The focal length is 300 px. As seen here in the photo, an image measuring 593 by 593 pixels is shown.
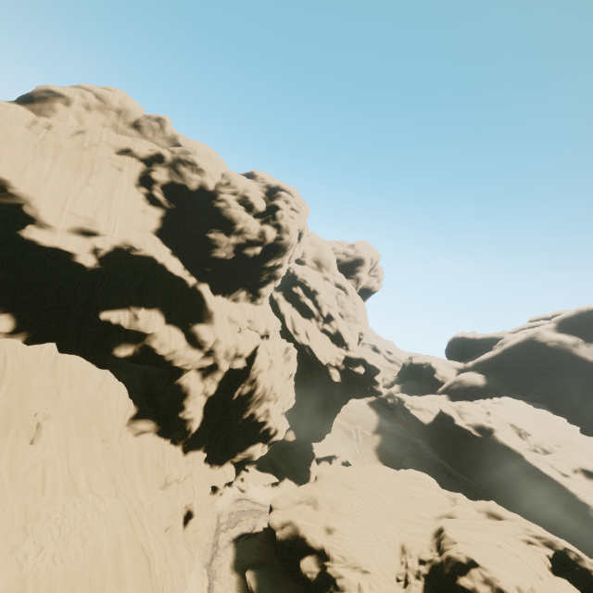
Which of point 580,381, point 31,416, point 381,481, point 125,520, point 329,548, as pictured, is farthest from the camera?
point 580,381

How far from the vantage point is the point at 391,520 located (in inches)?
979

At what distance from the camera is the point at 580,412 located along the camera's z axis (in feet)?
210

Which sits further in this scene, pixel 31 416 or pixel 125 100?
pixel 125 100

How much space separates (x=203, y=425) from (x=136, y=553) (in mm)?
15801

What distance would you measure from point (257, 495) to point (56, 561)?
30262 millimetres

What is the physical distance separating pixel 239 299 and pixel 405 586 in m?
27.9

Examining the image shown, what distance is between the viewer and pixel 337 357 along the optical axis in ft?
172

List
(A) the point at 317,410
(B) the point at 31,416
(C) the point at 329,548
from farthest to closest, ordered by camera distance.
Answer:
(A) the point at 317,410 > (C) the point at 329,548 > (B) the point at 31,416

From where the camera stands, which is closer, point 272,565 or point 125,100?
point 272,565

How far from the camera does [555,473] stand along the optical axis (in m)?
42.5

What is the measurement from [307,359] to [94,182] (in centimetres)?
3831

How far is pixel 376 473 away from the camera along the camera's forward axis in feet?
103

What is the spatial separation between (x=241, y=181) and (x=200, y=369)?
2425cm

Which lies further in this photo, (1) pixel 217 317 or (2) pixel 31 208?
(1) pixel 217 317

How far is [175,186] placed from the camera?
34.8 metres

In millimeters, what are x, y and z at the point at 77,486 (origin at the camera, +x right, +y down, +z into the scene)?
(-10994, 9553, 14875)

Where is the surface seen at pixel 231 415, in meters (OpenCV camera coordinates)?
(-6.87, 12.53, 31.20)

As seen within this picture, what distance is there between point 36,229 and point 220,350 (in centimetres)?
1801

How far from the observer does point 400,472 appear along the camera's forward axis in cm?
3188

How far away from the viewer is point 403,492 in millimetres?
29156

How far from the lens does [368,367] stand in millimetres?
53500

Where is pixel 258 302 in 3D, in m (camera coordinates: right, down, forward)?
(-4.78, 0.75, 36.88)
